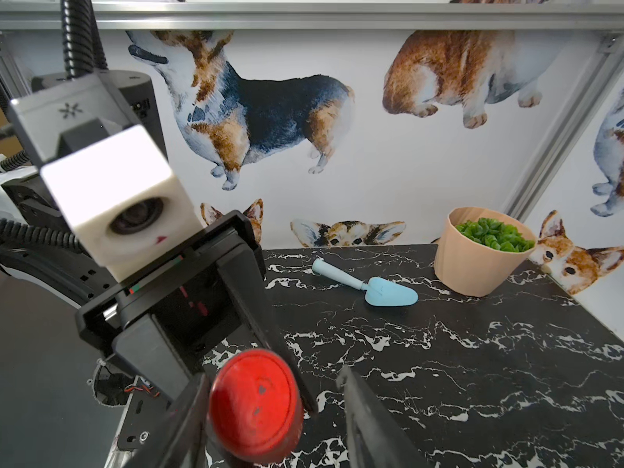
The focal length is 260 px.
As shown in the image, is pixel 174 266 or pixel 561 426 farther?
pixel 561 426

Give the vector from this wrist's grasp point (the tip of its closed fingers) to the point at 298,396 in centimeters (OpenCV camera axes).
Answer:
(0.7, 0.0, -0.6)

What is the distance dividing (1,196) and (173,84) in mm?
355

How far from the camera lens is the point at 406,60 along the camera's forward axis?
0.48 m

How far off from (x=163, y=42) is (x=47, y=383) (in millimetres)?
520

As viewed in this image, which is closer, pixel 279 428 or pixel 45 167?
pixel 45 167

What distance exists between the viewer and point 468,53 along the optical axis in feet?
1.61

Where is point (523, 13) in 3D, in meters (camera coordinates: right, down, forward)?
(0.324, -0.319, 0.462)

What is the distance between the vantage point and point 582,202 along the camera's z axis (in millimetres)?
595

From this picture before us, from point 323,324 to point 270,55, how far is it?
440mm

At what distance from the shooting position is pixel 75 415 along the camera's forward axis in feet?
1.01

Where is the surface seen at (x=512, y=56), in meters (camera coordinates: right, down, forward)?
(0.339, -0.284, 0.507)

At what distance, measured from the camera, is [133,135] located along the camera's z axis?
0.224ft

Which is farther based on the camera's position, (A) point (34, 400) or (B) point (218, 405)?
(A) point (34, 400)

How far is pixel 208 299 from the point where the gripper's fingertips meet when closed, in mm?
67

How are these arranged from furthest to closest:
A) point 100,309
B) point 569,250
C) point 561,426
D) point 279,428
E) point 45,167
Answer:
point 569,250, point 561,426, point 100,309, point 279,428, point 45,167

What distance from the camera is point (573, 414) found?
0.41 m

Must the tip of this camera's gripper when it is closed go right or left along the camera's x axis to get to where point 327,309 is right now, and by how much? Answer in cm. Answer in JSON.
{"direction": "right", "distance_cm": 3.6}

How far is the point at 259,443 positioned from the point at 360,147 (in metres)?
0.54

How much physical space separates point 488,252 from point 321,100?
0.37 m

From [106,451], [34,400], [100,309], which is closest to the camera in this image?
[100,309]

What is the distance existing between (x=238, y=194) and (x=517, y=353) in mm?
568

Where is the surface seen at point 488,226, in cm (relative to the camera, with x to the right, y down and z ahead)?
(30.8, -1.2, 51.4)

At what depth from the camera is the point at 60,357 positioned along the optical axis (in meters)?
0.36

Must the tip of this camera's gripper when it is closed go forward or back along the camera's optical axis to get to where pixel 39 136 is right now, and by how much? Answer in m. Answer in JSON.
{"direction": "back", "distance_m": 0.032}

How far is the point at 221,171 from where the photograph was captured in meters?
0.53

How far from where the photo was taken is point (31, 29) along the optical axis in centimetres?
35.5
